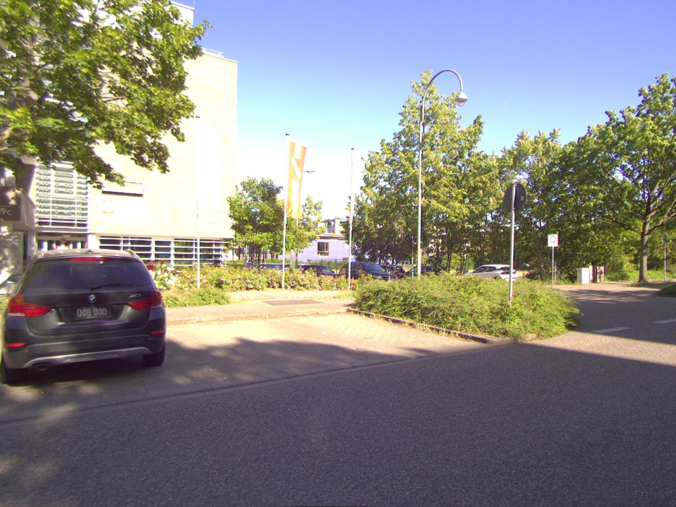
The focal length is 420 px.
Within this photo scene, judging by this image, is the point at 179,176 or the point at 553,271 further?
the point at 553,271

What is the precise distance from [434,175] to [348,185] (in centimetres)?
387

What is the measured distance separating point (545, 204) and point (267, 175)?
63.9 feet

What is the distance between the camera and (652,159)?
2462 centimetres

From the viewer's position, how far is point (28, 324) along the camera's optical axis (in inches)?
168

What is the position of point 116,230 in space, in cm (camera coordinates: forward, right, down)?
(2081, -1125, -113)

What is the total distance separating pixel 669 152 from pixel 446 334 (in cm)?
2171

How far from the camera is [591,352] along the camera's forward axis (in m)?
6.84

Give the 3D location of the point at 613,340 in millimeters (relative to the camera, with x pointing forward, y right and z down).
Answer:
(7849, 5102, 1556)

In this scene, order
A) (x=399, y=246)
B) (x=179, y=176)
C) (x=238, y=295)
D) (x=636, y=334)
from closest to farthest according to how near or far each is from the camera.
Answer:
1. (x=636, y=334)
2. (x=238, y=295)
3. (x=179, y=176)
4. (x=399, y=246)

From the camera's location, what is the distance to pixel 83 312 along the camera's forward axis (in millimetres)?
4524

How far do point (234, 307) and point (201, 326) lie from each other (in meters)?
2.00

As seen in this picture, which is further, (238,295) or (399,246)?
(399,246)

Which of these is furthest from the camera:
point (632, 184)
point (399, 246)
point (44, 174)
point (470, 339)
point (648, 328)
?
point (399, 246)

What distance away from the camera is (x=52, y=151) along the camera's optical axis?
1214cm

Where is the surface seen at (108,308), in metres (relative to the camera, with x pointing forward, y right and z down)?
(4.91, -2.75, 0.64)

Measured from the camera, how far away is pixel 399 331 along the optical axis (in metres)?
8.33

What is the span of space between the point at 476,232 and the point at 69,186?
86.2 ft

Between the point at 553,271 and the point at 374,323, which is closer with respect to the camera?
the point at 374,323

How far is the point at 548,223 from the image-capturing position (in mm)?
26787

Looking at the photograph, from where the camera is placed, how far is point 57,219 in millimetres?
19296

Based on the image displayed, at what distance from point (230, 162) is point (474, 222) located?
18876 millimetres

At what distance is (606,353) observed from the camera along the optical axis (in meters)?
6.69
